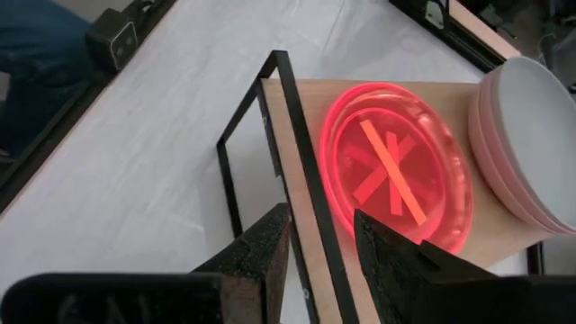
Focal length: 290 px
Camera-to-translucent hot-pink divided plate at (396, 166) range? 24.9 centimetres.
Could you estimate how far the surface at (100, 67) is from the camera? 31.7 centimetres.
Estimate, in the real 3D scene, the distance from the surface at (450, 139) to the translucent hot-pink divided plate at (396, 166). 7.0 centimetres.
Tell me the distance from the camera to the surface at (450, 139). 27.3 centimetres.
